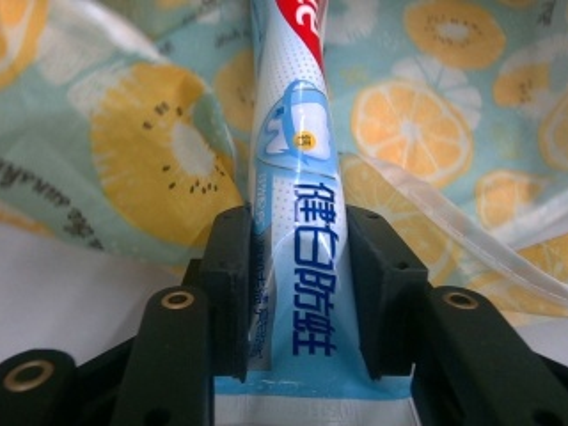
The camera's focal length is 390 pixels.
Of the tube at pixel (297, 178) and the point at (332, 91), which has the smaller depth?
the tube at pixel (297, 178)
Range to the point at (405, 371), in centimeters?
7.6 centimeters
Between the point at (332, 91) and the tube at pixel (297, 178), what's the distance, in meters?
0.097 meters
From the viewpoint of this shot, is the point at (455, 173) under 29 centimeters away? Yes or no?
yes
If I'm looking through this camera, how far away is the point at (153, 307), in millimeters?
66 millimeters
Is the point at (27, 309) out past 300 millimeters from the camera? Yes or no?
no
